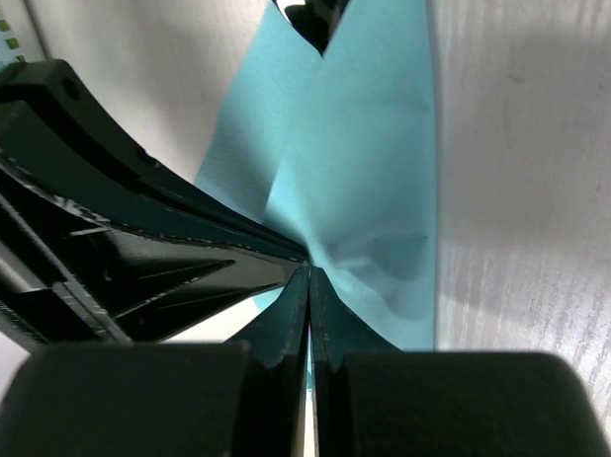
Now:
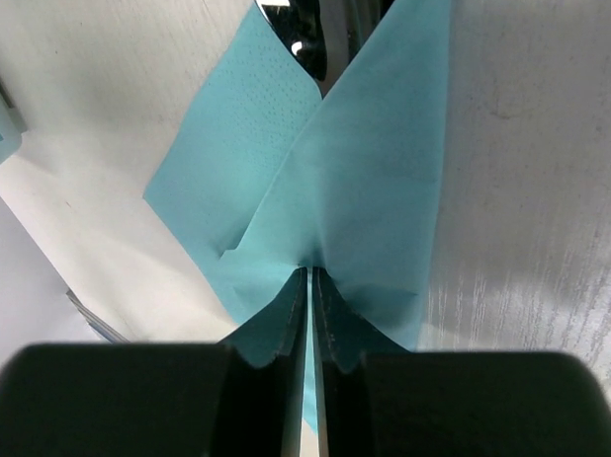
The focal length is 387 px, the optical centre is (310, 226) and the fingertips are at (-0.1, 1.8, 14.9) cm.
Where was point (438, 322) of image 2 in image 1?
[450, 290]
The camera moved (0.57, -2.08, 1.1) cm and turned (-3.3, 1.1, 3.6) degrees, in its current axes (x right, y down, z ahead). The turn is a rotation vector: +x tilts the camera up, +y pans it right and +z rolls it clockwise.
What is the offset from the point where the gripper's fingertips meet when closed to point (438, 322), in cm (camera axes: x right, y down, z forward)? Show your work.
Match in image 1: (450, 290)
Lens distortion: small
With the camera's turn undone = (450, 290) rotated by (3.3, -1.1, -3.6) degrees = (444, 258)
Parallax in y = 258 − 322 = -64 px
Pixels from centre = 258 − 226 = 32 px
Depth = (focal length × move down − pixels from centre × move ahead) / parallax = (387 × (-2.08) − 32 × 1.1) / (-64) = (-804.96 − 35.2) / (-64) = -840.16 / (-64) = 13.1 cm
Right of the camera = (x − centre x) × depth / focal length = (438 − 310) × 13.1 / 387 = 4.3 cm
Down from the camera = (y − centre y) × depth / focal length = (322 − 226) × 13.1 / 387 = 3.2 cm
From the fingertips = (right, down, depth) − fingertips = (4.3, 3.2, 13.1) − (-0.1, 1.8, 14.9) = (4.4, 1.4, -1.8) cm
Between the fingers? maybe
